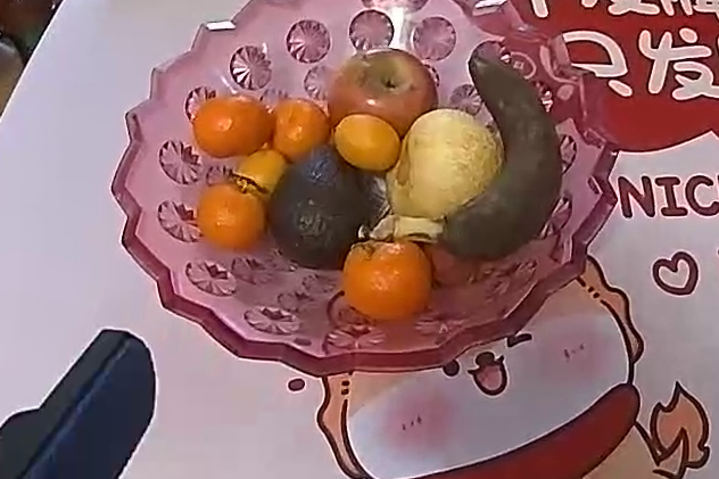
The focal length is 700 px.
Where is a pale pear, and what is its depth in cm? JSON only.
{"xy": [446, 162], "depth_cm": 36.3}
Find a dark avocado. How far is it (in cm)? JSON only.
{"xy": [327, 207], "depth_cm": 36.4}
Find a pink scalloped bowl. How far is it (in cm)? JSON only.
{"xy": [258, 338], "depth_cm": 30.1}
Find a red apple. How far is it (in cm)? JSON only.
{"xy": [383, 84], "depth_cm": 41.1}
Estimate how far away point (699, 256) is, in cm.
40.6
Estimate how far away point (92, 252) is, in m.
0.405
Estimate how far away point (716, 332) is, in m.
0.373
